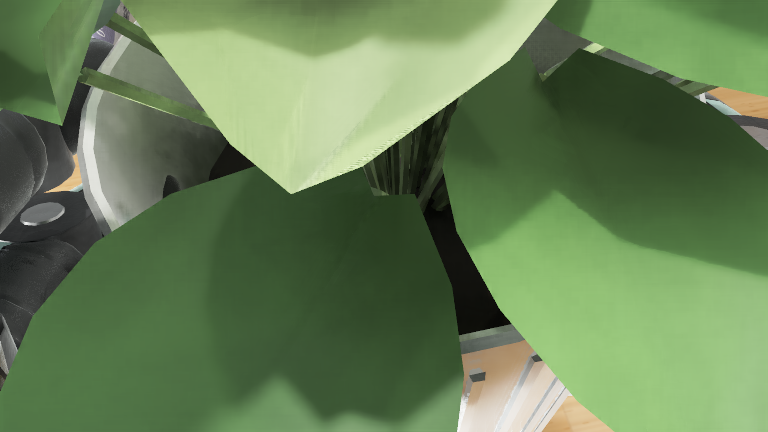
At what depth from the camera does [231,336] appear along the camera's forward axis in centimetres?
5.6

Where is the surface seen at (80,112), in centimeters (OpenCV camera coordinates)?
(-6.2, -2.1, 12.9)

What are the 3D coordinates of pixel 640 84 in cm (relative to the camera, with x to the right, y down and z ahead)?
(2.5, -1.3, 6.1)

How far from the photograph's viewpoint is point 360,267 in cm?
6.2

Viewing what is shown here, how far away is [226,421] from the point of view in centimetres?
5.4

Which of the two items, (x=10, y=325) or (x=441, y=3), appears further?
(x=10, y=325)

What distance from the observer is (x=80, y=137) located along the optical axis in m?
0.120

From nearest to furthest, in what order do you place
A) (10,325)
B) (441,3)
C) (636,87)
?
(441,3)
(636,87)
(10,325)

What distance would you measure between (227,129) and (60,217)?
119mm

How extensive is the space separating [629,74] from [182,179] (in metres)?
0.130

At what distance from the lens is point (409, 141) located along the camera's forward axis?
4.72 inches

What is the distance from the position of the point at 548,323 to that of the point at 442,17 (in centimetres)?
2.2

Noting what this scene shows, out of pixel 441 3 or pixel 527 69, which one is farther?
pixel 527 69

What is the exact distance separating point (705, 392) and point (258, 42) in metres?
0.038

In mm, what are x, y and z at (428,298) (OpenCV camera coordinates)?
(4, 8, 60)

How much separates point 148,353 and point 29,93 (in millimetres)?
27

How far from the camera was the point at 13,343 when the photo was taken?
0.349 ft

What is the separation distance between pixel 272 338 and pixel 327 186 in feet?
0.053

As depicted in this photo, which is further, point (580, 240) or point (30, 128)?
point (30, 128)

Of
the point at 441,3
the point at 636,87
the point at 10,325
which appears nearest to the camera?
the point at 441,3

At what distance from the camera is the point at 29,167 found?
112mm

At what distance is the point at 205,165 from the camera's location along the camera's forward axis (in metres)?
0.177

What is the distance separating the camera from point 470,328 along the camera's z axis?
13.1 cm
